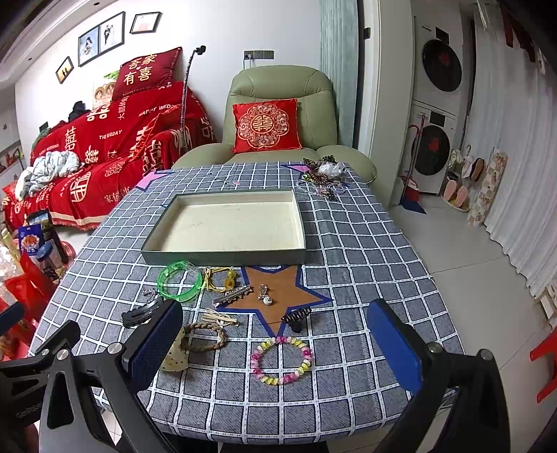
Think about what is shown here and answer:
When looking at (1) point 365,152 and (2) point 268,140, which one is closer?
(2) point 268,140

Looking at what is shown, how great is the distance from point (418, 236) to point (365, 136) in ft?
2.59

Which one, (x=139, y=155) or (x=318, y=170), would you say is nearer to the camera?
(x=318, y=170)

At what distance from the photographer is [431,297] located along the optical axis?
0.929 feet

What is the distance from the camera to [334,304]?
29.2 centimetres

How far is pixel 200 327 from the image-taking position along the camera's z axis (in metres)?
0.26

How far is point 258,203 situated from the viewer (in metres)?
0.51

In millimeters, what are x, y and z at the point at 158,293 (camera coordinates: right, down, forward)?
(-193, 105, 302)

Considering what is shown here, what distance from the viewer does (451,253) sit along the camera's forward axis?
118.4 centimetres

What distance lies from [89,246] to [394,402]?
0.66 metres

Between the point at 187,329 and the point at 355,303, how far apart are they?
0.24 metres

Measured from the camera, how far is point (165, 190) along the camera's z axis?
0.60m

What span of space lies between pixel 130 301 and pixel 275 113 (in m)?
1.25

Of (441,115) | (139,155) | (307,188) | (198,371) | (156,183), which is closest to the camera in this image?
(198,371)

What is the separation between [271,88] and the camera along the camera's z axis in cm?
128.2

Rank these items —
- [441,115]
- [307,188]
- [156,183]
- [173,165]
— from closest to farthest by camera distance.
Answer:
[307,188]
[156,183]
[173,165]
[441,115]

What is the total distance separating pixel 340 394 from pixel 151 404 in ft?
0.74

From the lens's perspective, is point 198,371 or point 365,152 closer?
point 198,371

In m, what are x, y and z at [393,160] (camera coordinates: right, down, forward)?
(0.803, -0.473, 1.335)

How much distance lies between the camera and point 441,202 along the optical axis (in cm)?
177.6

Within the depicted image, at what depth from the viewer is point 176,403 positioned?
170 mm

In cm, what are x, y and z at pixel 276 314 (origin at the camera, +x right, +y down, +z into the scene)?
(-0.2, 12.0, 28.2)

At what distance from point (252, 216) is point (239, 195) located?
7.6cm
